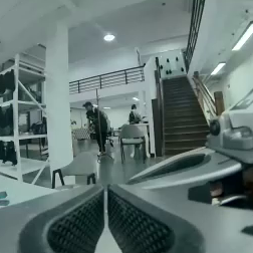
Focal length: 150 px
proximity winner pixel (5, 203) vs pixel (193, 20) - pixel (5, 203)
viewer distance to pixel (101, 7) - 164 cm
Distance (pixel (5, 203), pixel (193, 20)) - 537 cm
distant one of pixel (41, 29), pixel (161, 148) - pixel (161, 148)
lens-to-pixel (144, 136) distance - 319 cm
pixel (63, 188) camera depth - 154 cm
